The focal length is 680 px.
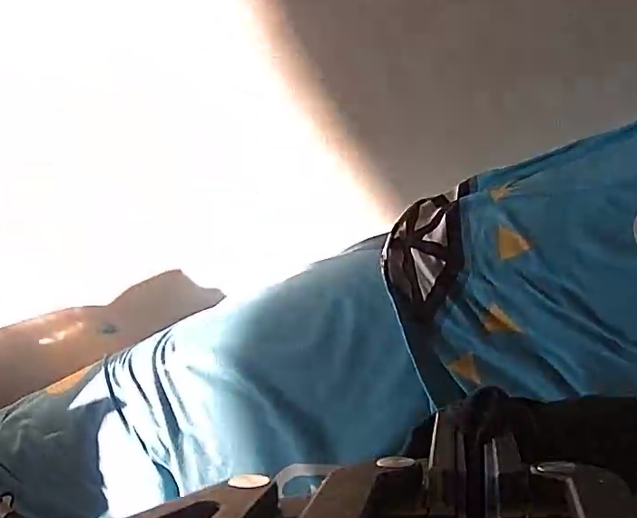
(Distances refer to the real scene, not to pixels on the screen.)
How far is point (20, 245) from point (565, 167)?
1.677ft

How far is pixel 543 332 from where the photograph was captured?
0.35 meters

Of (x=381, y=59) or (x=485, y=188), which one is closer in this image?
(x=485, y=188)

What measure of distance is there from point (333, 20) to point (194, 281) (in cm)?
23.7

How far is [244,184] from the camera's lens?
499mm

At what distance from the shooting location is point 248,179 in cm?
49.6

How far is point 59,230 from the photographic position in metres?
0.60

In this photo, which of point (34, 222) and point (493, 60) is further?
point (34, 222)

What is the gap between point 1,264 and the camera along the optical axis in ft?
2.12

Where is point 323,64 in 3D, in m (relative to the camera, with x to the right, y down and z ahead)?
(0.000, -0.129, 0.442)

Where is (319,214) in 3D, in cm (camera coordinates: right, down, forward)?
(0.1, -3.1, 48.2)

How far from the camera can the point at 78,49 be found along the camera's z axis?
51.6 centimetres

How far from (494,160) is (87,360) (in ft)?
1.42

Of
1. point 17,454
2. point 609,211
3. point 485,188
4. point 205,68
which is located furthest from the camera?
point 17,454

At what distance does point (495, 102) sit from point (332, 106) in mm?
110

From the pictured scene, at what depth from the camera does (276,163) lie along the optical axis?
0.48 m

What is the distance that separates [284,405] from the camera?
1.425 ft

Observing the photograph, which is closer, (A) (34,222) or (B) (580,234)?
(B) (580,234)

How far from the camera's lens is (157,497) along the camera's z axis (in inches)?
20.18

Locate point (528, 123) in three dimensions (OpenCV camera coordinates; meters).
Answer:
(0.128, -0.085, 0.402)

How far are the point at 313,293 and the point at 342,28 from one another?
17.2cm

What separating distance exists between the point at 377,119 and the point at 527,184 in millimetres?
122

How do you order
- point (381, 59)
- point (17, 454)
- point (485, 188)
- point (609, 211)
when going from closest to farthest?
point (609, 211), point (485, 188), point (381, 59), point (17, 454)
